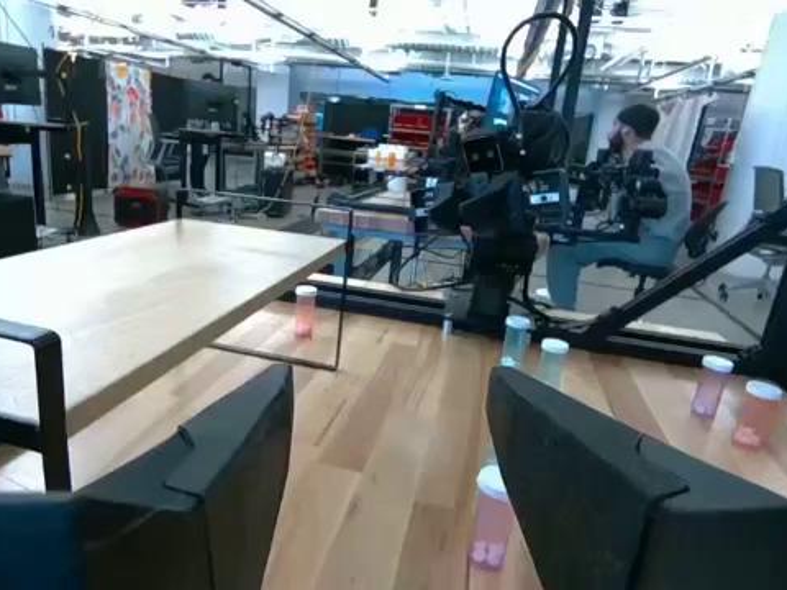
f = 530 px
How much distance separates the camera from the white cap at (715, 363) in centimetres? Return JSON.
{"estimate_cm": 55}
Length of the pink bottle at (759, 408) in centimetres? Return JSON.
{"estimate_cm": 6}
Give me the depth of the pink bottle at (759, 408). Use centimetres. Return JSON.
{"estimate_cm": 49}
